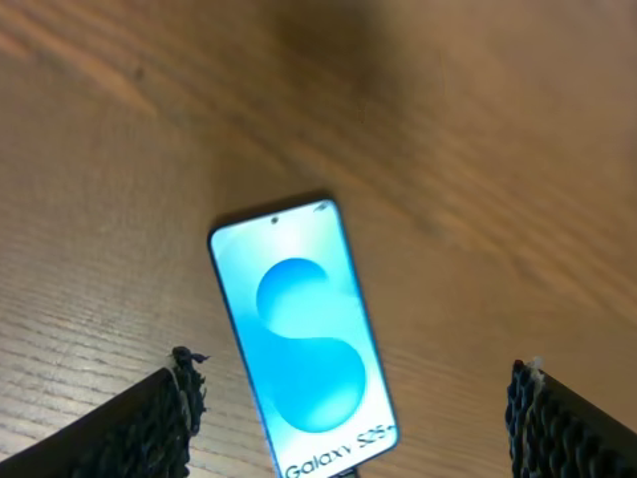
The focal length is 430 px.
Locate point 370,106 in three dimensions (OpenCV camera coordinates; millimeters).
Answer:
(33, -82, 265)

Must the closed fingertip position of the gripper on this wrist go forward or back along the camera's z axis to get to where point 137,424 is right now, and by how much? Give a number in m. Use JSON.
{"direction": "back", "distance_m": 0.017}

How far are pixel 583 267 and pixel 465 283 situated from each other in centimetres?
10.8

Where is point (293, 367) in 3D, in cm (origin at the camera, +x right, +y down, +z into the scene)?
(-1.3, 7.1, 24.2)

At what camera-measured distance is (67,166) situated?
0.221 m

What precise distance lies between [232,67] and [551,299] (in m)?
0.266

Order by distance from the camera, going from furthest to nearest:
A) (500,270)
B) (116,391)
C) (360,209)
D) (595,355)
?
1. (595,355)
2. (500,270)
3. (360,209)
4. (116,391)

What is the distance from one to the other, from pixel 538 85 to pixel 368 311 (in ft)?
0.678

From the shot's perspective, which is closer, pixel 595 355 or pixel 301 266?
pixel 301 266

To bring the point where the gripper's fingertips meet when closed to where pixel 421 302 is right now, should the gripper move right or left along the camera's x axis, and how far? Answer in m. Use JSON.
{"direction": "right", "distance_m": 0.059}

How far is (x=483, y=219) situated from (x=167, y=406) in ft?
0.816

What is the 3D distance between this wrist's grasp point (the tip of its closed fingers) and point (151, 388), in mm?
41

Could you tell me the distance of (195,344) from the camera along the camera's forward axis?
0.775ft

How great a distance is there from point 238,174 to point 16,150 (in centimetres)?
10.2

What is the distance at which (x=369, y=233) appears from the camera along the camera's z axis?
0.264 metres

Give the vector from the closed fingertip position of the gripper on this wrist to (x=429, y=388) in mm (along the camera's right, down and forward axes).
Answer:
(64, 63, 179)

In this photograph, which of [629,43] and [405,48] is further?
[629,43]

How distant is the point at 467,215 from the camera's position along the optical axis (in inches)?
11.16

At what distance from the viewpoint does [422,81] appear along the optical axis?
10.82 inches

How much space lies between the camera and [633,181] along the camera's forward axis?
0.327 m

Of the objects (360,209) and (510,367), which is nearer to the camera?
(360,209)

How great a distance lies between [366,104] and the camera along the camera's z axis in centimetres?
26.4

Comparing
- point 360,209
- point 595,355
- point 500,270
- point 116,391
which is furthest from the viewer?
point 595,355

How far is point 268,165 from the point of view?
24.8cm

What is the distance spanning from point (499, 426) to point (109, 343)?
25.2 cm

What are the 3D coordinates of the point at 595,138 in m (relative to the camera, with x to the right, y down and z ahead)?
(0.216, -0.078, 0.316)

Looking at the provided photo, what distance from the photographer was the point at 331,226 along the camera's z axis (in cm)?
24.7
